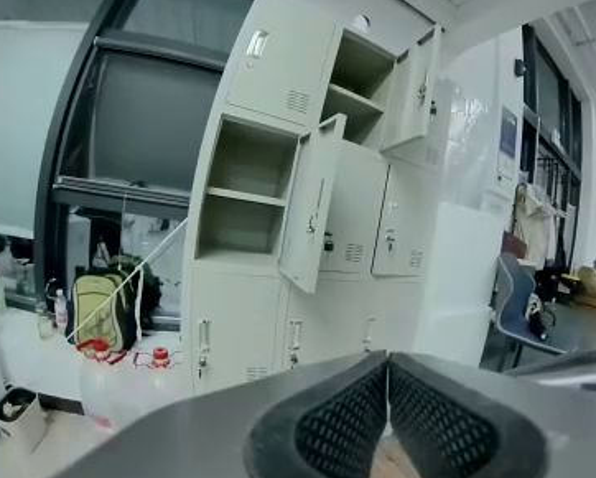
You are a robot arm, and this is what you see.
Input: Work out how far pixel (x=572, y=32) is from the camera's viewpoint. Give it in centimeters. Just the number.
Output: 176.9
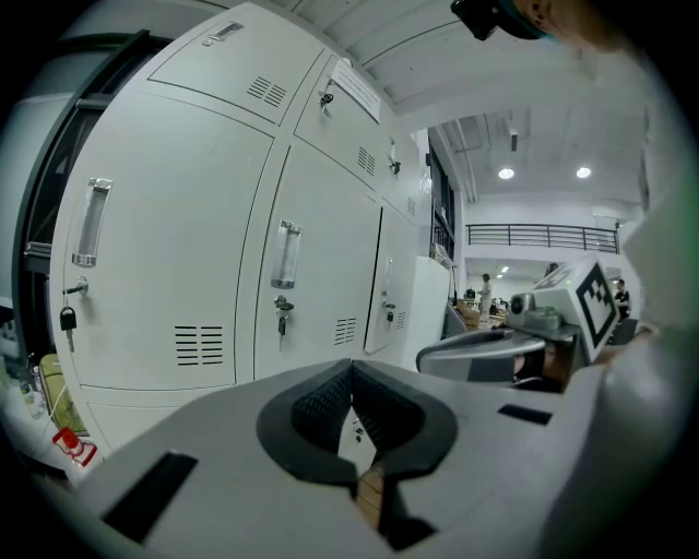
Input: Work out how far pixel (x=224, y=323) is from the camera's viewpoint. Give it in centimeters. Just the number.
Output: 20.1
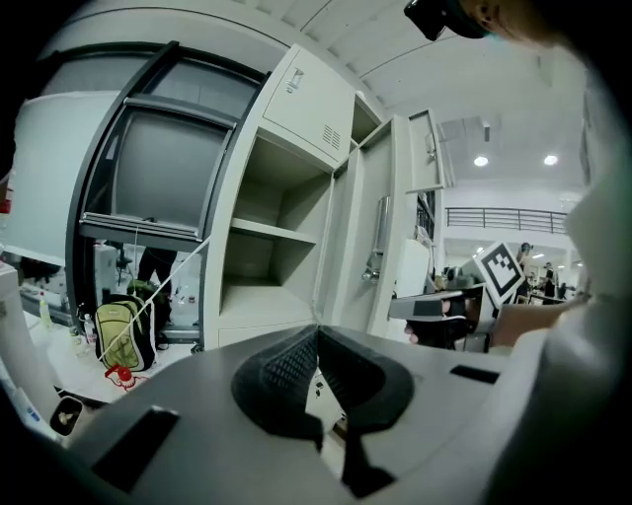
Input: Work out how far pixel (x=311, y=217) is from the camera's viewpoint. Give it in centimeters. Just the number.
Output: 51.3
